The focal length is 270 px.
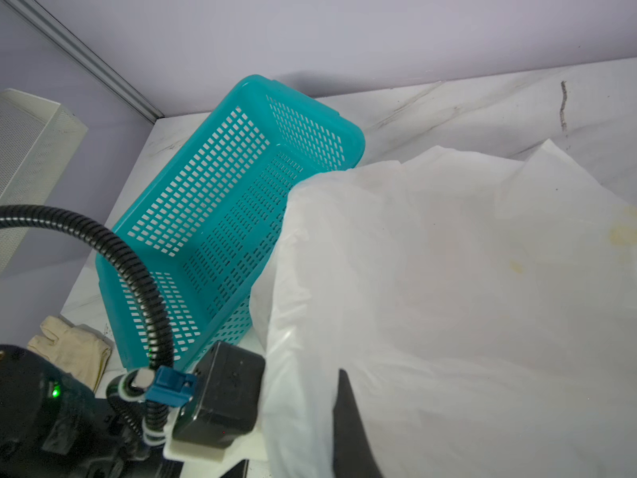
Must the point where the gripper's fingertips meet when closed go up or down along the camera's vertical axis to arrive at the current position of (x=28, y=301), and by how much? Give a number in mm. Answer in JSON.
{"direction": "down", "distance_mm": 71}

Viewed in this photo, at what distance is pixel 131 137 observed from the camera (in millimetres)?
690

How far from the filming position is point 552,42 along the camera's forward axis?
0.317 meters

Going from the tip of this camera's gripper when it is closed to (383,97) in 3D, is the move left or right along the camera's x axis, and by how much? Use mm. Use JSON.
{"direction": "right", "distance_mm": 103}

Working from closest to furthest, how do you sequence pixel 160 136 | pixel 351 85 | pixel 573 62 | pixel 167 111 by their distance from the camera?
1. pixel 573 62
2. pixel 351 85
3. pixel 160 136
4. pixel 167 111

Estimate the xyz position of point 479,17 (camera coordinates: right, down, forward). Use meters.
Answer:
(0.200, -0.256, 0.317)

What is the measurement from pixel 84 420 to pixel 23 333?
0.646m

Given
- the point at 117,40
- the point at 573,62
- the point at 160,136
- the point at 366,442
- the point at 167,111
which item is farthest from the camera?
the point at 167,111

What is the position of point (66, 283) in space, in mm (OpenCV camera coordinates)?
(-559, 93, 618)

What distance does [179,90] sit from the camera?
61.2 cm

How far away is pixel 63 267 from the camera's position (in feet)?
2.005

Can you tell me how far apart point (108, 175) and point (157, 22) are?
364mm

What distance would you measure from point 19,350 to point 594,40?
569mm

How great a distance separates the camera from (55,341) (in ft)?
1.761

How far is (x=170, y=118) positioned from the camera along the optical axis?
26.61 inches

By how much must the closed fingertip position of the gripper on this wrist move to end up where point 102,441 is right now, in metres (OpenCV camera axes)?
(-0.123, 0.058, 0.062)

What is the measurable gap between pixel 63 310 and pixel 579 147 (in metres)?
0.898

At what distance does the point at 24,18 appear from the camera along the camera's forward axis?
51.1cm

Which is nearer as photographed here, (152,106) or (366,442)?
(366,442)

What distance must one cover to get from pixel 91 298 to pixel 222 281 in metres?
0.331

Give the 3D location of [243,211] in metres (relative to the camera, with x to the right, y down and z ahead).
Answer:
(-0.125, -0.044, 0.456)

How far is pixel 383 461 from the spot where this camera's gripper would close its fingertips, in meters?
0.096

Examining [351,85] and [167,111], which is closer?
[351,85]

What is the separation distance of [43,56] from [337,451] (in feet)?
2.708

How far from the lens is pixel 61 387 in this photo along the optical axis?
0.136 meters

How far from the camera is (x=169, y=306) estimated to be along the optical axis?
398 mm

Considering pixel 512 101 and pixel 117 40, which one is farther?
pixel 117 40
